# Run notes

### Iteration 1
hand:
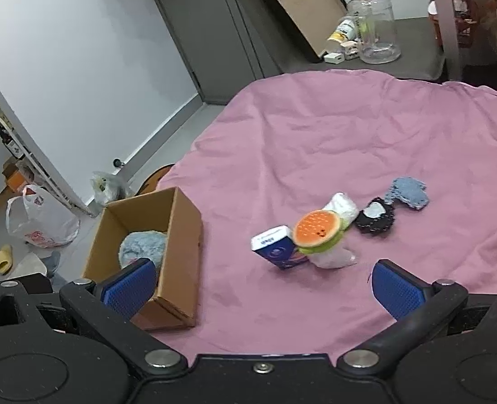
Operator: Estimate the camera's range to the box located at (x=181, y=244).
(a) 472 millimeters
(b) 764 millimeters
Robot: a
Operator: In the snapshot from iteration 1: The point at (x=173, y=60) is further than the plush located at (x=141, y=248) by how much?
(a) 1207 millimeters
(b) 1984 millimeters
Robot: a
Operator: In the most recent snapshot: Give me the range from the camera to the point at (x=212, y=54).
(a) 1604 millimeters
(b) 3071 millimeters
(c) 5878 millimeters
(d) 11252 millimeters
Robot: a

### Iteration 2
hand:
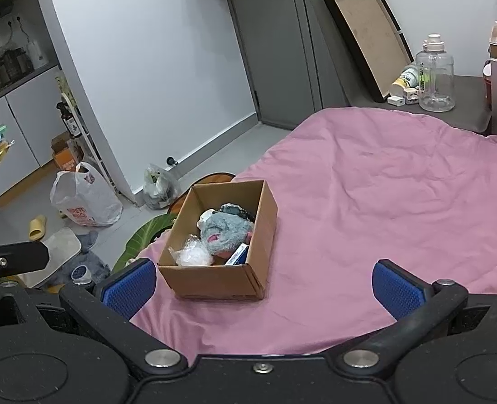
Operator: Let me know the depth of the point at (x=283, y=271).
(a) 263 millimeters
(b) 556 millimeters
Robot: b
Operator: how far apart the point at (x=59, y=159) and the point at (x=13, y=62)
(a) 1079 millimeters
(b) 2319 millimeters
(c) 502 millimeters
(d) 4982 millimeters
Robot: a
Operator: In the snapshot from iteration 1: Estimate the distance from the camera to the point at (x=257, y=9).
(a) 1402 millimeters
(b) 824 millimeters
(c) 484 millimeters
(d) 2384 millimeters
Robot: b
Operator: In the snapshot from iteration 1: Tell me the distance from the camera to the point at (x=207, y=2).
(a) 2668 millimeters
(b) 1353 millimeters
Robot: b
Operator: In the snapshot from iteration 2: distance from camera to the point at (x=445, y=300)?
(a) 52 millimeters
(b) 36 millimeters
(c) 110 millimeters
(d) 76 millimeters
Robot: d
